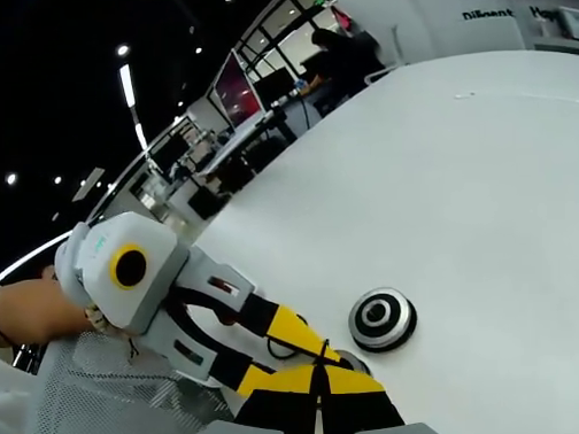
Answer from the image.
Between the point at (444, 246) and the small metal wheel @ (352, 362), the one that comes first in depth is the small metal wheel @ (352, 362).
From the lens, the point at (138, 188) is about 473.5 cm away.
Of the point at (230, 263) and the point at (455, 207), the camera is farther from the point at (230, 263).
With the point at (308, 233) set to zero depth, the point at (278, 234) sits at 4.4 cm.
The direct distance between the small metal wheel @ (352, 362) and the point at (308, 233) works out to 17.9 cm.
